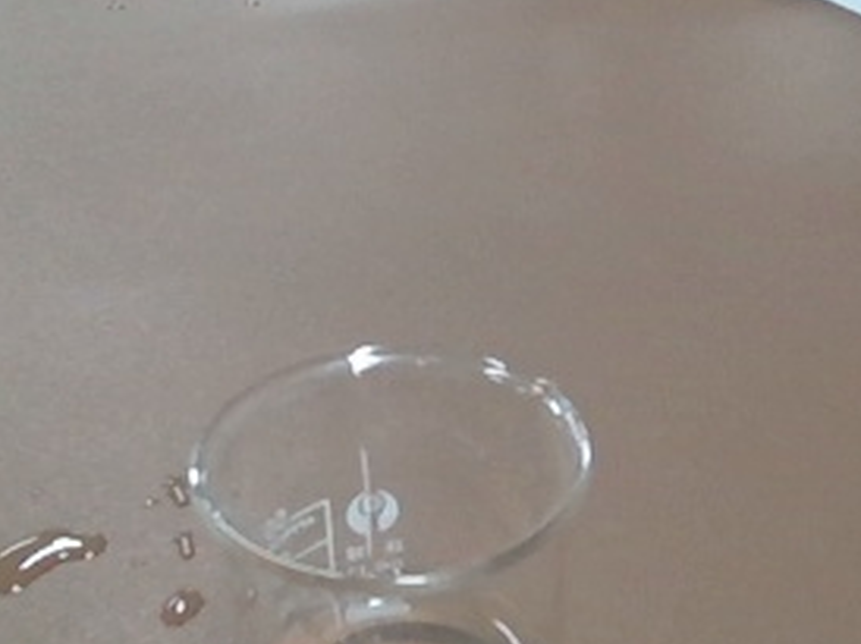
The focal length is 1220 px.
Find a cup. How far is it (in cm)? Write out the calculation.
Pixel: (384, 491)
Edges: (239, 608), (558, 641)
Apparent size = √((558 - 239)² + (641 - 608)²) = 321 px
Physical size ≈ 5.6 cm
Distance = focal length × physical size / apparent size = 1220 × 5.6 / 321 = 21.3 cm
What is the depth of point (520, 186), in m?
0.37
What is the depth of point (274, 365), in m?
0.28
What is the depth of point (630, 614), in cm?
21.6
